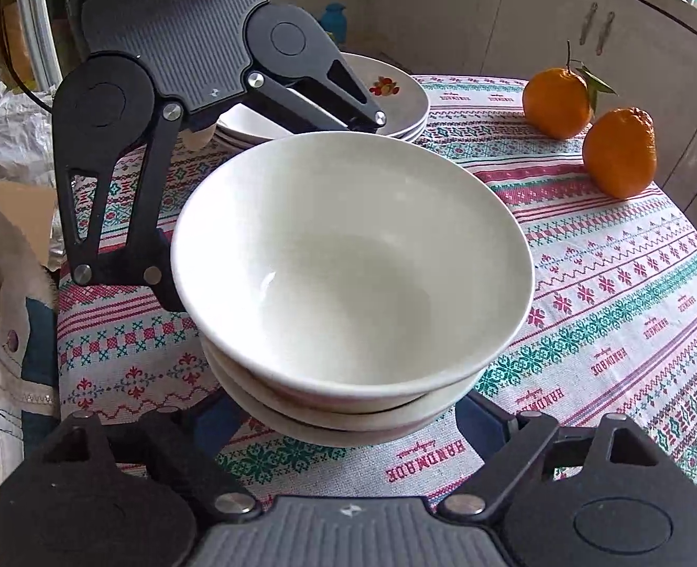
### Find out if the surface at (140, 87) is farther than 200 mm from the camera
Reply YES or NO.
NO

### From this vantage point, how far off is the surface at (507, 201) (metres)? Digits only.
0.287

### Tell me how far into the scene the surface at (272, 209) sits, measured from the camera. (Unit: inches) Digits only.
5.5

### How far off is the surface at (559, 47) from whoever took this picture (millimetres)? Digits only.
866

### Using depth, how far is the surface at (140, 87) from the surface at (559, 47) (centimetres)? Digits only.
119.1

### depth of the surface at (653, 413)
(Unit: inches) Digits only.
7.3

